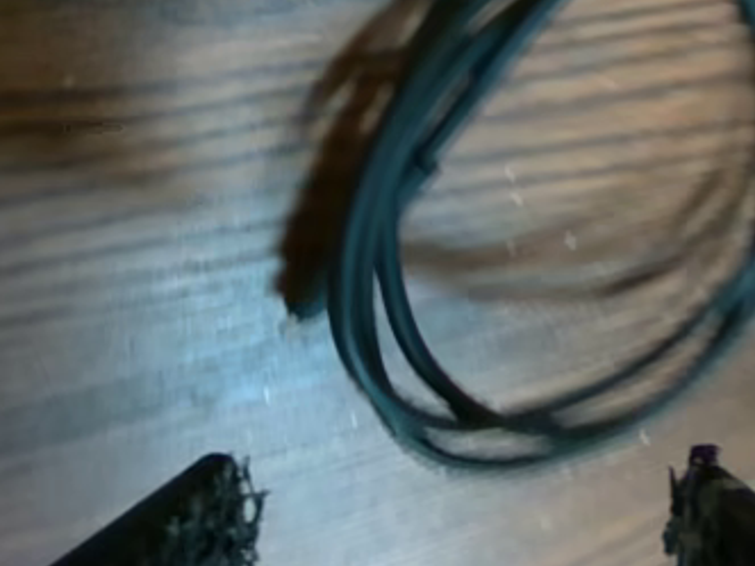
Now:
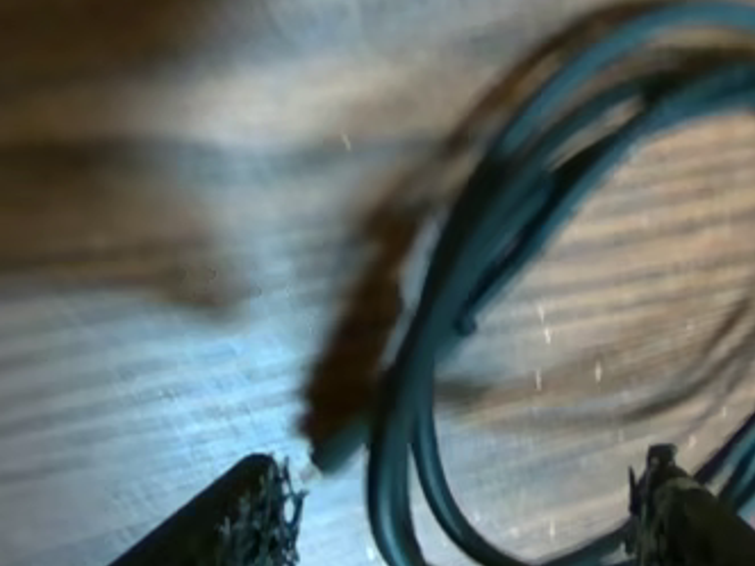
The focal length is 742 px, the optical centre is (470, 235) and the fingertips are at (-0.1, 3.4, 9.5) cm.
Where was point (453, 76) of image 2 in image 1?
out of view
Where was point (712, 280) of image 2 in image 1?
[682, 148]
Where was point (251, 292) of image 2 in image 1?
[221, 143]
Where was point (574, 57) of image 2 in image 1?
out of view
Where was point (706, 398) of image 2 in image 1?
[680, 276]
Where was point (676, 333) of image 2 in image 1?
[648, 202]
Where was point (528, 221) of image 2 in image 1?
[478, 61]
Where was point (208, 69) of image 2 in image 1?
out of view
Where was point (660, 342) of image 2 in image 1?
[632, 211]
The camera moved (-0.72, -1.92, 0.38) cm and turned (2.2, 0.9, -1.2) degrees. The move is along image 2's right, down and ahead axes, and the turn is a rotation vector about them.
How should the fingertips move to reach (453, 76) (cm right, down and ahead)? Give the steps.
In image 1: out of view, so can't triangulate
Estimated depth ≈ 10.3 cm
Right of the camera = (x - centre x) · depth / focal length = (453 - 470) · 10.3 / 742 = -0.2 cm
Down from the camera = (y - centre y) · depth / focal length = (76 - 235) · 10.3 / 742 = -2.2 cm
From the fingertips = (right, down, depth) - fingertips = (-0.2, -2.2, 10.3) - (-0.1, 3.4, 9.5) = (-0.1, -5.6, 0.8) cm
Would the fingertips close on that exact spot? no
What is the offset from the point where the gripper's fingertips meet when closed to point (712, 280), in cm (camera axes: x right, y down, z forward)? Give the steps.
In image 1: (682, 148)
Lens distortion: small
Without the rotation = (682, 148) rotated by (-2.2, -0.9, 1.2) degrees = (670, 181)
Shift in y = 181 - 280 = -99 px
Pixels from centre = 181 - 235 = -54 px
Depth = (focal length · move down - pixels from centre · move ahead) / shift = (742 · (-1.92) - (-54) · 0.38) / (-99) = (-1424.64 - (-20.52)) / (-99) = -1404.12 / (-99) = 14.2 cm
Right of the camera = (x - centre x) · depth / focal length = (712 - 470) · 14.2 / 742 = 4.6 cm
Down from the camera = (y - centre y) · depth / focal length = (280 - 235) · 14.2 / 742 = 0.9 cm
From the fingertips = (right, down, depth) - fingertips = (4.6, 0.9, 14.2) - (-0.1, 3.4, 9.5) = (4.7, -2.5, 4.7) cm
Would the fingertips close on that exact spot? no
